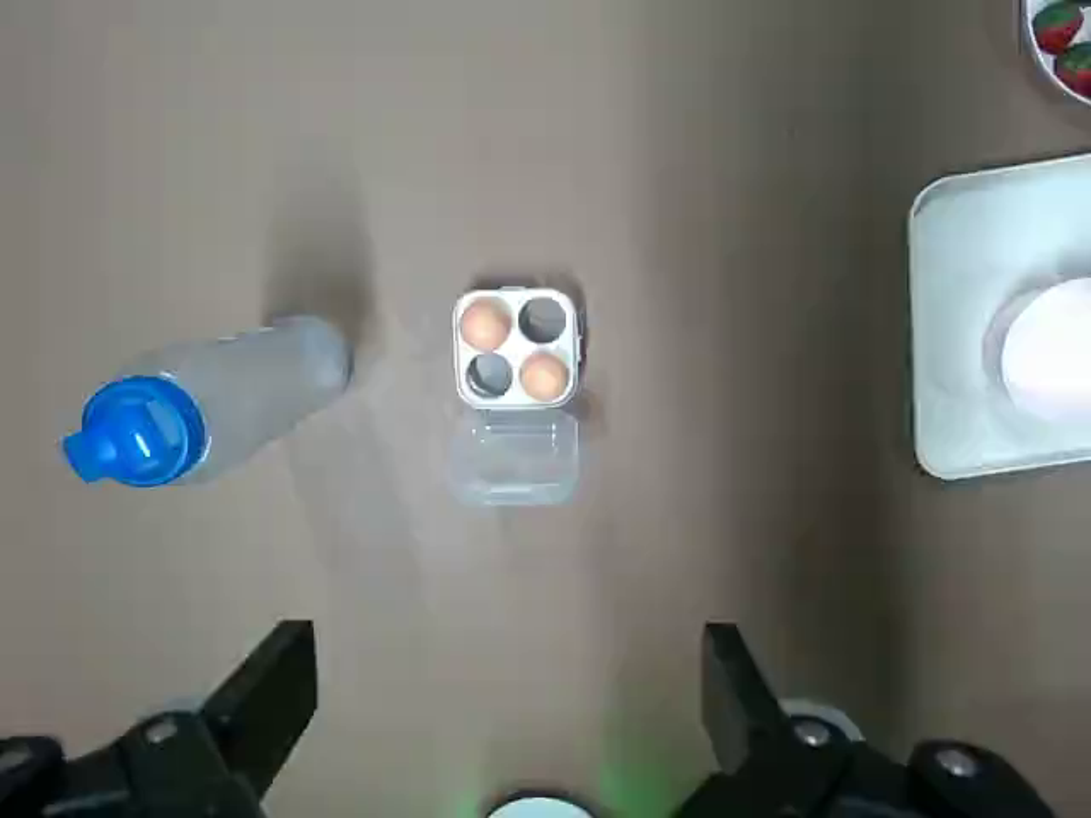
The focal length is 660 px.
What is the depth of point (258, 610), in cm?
65.9
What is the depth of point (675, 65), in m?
0.537
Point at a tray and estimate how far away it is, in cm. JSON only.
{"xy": [957, 324], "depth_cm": 58.0}
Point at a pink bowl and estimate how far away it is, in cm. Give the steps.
Pixel: (1044, 360)
Endpoints: (1045, 290), (1045, 420)
Apparent size = 420 - 290 = 130 px
Real size: about 11.2 cm
Depth = focal length * real size / apparent size = 660 * 11.2 / 130 = 56.9 cm
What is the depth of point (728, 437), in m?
0.609
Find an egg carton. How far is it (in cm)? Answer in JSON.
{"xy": [517, 350], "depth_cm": 56.8}
